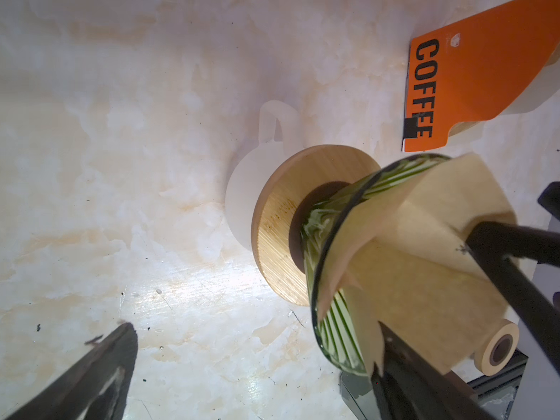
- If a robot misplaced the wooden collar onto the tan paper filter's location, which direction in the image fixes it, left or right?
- Left.
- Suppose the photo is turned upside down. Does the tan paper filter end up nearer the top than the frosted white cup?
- Yes.
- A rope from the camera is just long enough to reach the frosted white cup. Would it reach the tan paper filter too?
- Yes.
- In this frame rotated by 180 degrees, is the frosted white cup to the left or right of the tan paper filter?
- Right.
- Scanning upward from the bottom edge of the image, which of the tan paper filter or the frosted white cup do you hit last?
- The frosted white cup.
